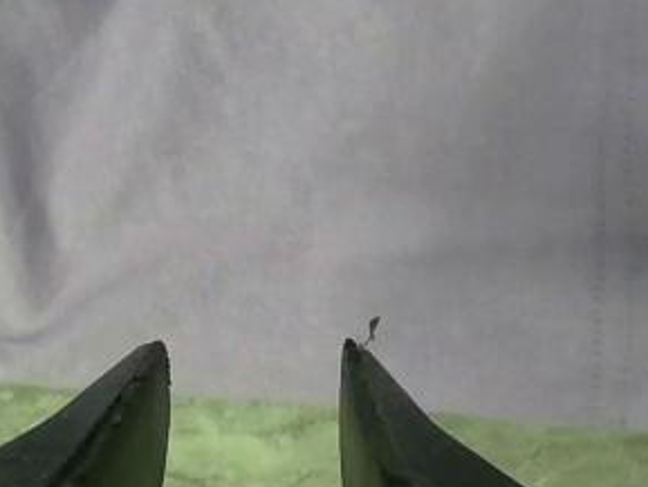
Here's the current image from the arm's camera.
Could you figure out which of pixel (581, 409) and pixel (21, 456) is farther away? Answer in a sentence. Between pixel (581, 409) and pixel (21, 456), the more distant from the lens is pixel (581, 409).
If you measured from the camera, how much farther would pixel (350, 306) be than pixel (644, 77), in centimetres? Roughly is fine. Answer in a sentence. The distance from the camera to pixel (350, 306) minus the distance to pixel (644, 77) comes out to 3 cm.
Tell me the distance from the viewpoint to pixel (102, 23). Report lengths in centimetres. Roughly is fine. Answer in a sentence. The camera is separated from pixel (102, 23) by 20 cm.
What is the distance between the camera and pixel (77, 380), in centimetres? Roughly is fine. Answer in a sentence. The distance between the lens and pixel (77, 380) is 23 cm.
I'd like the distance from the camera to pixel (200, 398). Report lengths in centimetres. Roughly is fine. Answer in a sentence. From the viewpoint of this photo, pixel (200, 398) is 22 cm away.
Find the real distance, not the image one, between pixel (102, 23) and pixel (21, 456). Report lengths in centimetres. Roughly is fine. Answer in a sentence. Pixel (21, 456) lies at a distance from pixel (102, 23) of about 13 cm.
